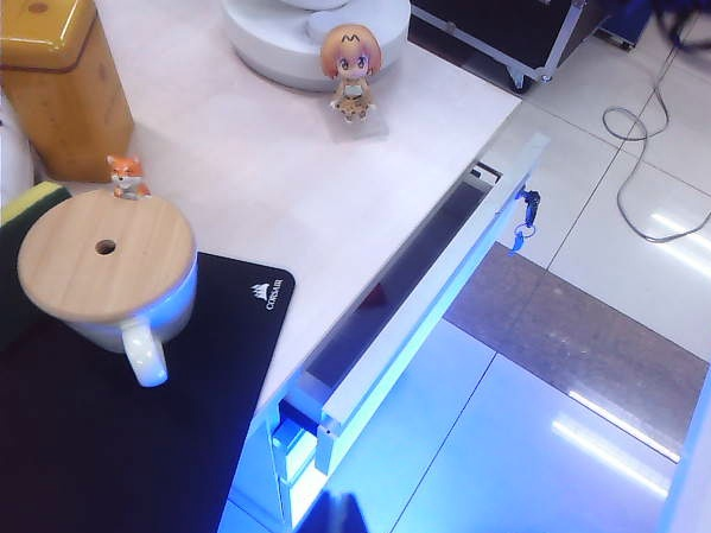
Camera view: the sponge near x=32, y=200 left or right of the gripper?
Measured against the claw, the sponge near x=32, y=200 lies left.
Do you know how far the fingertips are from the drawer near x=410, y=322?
The drawer near x=410, y=322 sits 35.1 centimetres from the gripper's fingertips.
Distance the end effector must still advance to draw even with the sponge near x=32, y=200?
For the fingertips to be even with the sponge near x=32, y=200, the arm must advance 28.3 centimetres.
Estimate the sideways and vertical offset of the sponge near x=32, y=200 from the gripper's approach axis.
The sideways and vertical offset from the gripper's axis to the sponge near x=32, y=200 is 23.6 centimetres left and 4.7 centimetres down.
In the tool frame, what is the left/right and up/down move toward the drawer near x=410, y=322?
The alignment correction needed for the drawer near x=410, y=322 in the gripper's frame is 2.3 centimetres right and 16.2 centimetres down.
